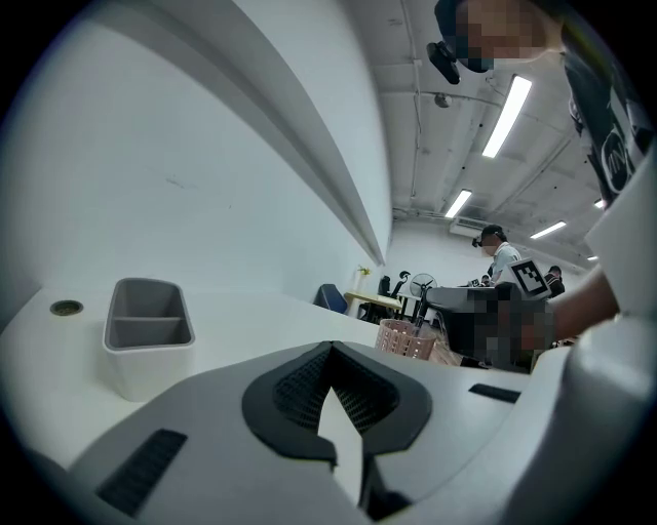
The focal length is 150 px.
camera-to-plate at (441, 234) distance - not in this picture
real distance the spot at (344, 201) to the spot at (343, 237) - 330 mm
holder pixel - (406, 338)
